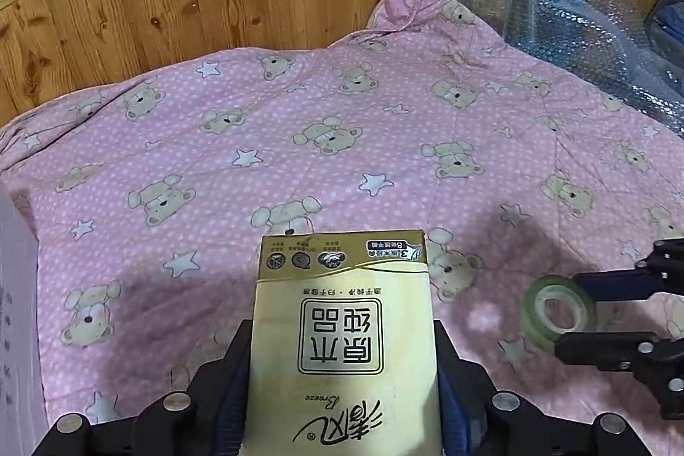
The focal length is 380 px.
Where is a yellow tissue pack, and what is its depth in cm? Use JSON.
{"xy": [340, 349], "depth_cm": 9.8}
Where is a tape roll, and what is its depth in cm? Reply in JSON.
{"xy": [553, 316], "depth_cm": 18.1}
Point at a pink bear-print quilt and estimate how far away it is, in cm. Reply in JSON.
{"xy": [340, 135], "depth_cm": 38.6}
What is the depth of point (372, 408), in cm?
8.9
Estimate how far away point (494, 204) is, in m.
0.32
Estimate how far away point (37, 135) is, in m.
0.35
